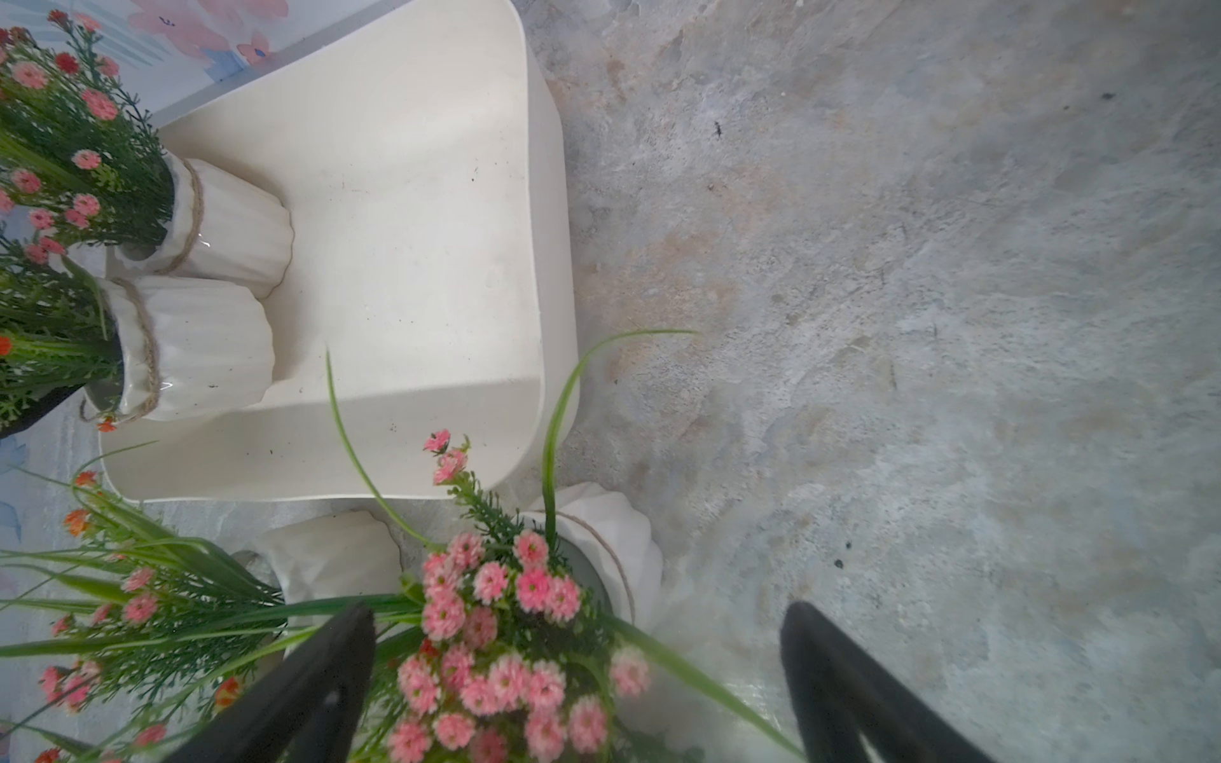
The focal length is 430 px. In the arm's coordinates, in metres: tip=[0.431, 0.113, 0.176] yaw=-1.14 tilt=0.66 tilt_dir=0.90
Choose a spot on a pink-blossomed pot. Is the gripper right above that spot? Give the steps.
Pink-blossomed pot: pixel (600, 522)
Going straight down, the gripper lands at: (681, 507)
Error right in the image ~ -0.031 m
Error up in the image ~ 0.000 m
Image right, in the arm's axes = (cos(yaw), sin(yaw)) = (cos(-1.14), sin(-1.14)) = (0.418, -0.909)
Image up, in the arm's axes = (-sin(yaw), cos(yaw)) = (0.909, 0.418)
Move = error right * image right + error up * image up = -0.031 * (0.418, -0.909) + 0.000 * (0.909, 0.418) = (-0.013, 0.028) m
Target = tip + move = (0.431, 0.113) + (-0.013, 0.028) = (0.418, 0.141) m
Length of the move = sqrt((-0.013)**2 + 0.028**2) = 0.031 m
Lined up (within 0.02 m)? 0.031 >= 0.02, so no
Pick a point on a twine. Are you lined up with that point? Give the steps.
Twine: pixel (197, 184)
Going straight down, the gripper lands at: (681, 507)
Error right in the image ~ -0.319 m
Error up in the image ~ 0.198 m
Image right, in the arm's axes = (cos(yaw), sin(yaw)) = (cos(-1.14), sin(-1.14)) = (0.418, -0.909)
Image up, in the arm's axes = (-sin(yaw), cos(yaw)) = (0.909, 0.418)
Move = error right * image right + error up * image up = -0.319 * (0.418, -0.909) + 0.198 * (0.909, 0.418) = (0.047, 0.373) m
Target = tip + move = (0.431, 0.113) + (0.047, 0.373) = (0.478, 0.486) m
Length of the move = sqrt(0.047**2 + 0.373**2) = 0.376 m
Lined up (within 0.02 m)? 0.376 >= 0.02, so no
